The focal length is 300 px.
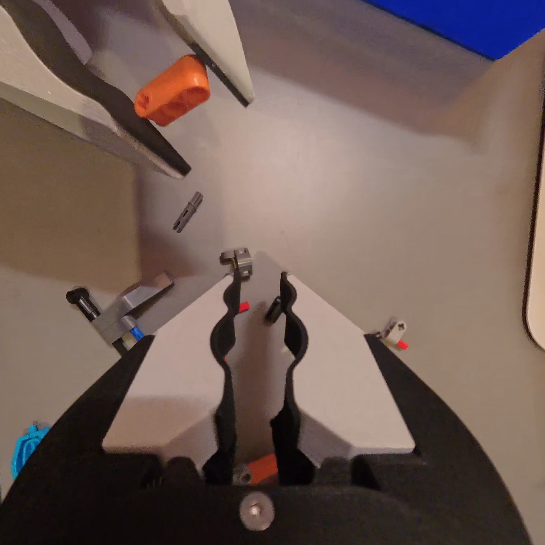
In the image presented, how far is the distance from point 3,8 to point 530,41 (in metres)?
0.291

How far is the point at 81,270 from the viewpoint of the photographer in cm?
16.6

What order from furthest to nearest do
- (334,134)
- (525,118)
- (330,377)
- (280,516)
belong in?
1. (525,118)
2. (334,134)
3. (330,377)
4. (280,516)

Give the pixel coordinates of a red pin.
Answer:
(244, 307)

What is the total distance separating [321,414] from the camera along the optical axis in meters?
0.067

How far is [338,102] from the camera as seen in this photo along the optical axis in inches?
7.83

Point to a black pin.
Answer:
(274, 309)

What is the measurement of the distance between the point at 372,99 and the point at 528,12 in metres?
0.084

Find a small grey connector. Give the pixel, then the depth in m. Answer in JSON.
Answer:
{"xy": [237, 258], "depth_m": 0.176}

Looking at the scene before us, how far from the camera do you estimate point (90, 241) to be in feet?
0.551

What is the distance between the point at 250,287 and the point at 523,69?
0.760 ft

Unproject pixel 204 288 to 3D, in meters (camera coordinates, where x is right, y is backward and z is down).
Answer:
(-0.041, -0.177, 0.011)

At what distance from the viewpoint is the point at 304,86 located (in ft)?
0.643

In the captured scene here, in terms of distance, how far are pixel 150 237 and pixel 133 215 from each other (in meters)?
0.015

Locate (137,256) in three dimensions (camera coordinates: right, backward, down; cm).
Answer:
(-7.9, -17.2, -0.8)

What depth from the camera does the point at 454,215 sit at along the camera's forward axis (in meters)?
0.207

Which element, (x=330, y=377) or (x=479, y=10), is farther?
(x=479, y=10)

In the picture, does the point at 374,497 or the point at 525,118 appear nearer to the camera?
the point at 374,497

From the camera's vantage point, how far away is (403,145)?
0.670 ft

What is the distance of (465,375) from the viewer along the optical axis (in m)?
0.201
